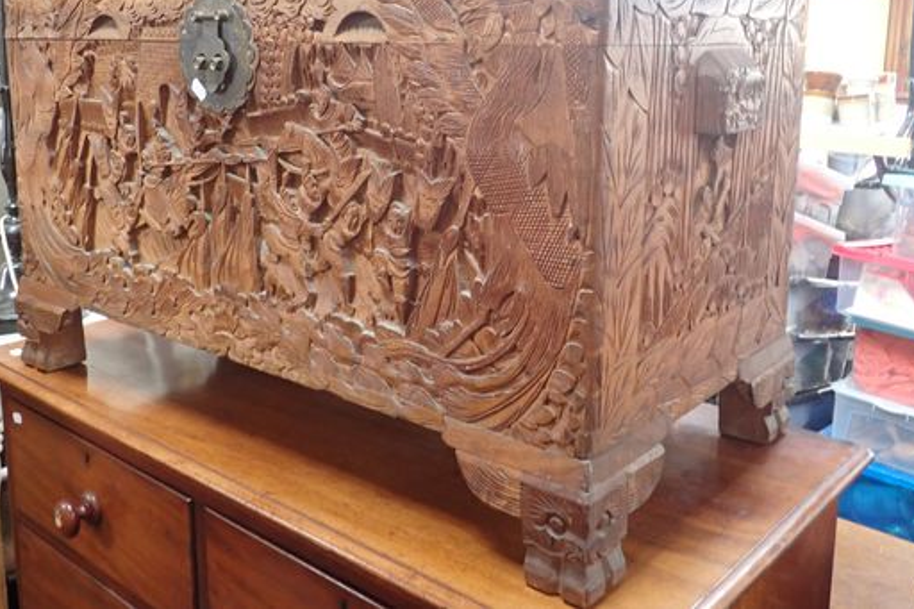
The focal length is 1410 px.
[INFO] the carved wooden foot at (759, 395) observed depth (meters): 1.7
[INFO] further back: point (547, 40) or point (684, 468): point (684, 468)
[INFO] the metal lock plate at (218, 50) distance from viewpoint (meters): 1.7
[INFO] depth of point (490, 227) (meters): 1.5
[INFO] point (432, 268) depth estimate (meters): 1.5
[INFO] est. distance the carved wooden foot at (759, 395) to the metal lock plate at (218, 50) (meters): 0.8
